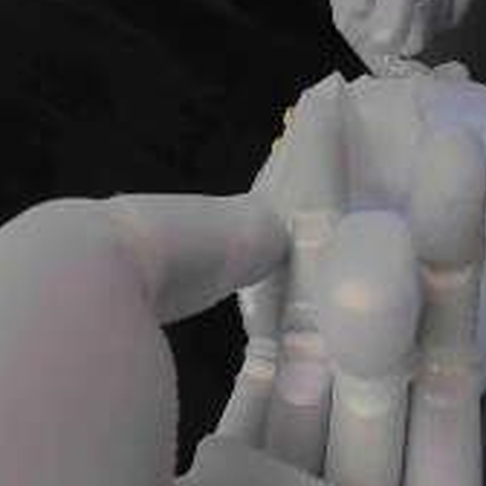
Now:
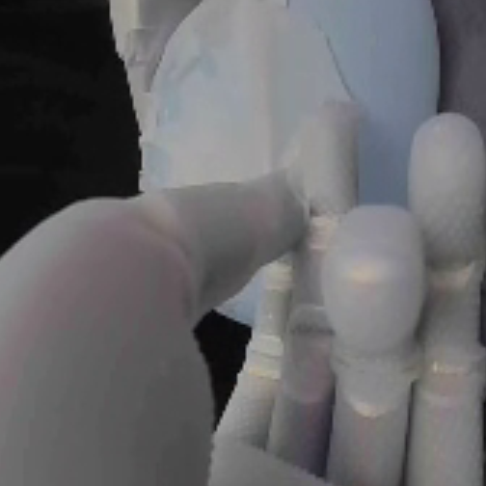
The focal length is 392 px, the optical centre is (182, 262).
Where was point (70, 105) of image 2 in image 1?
[169, 95]
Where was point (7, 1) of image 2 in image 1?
out of view
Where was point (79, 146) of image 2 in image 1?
[168, 138]
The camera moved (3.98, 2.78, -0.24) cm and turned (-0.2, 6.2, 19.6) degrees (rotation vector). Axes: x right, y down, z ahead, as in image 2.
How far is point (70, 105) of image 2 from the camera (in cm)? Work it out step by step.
In image 1: (169, 95)
Lens distortion: too large to triangulate
Depth by eye ≈ 103.8 cm
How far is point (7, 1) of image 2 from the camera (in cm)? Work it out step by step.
In image 1: out of view, so can't triangulate
Depth by eye ≈ 119.7 cm
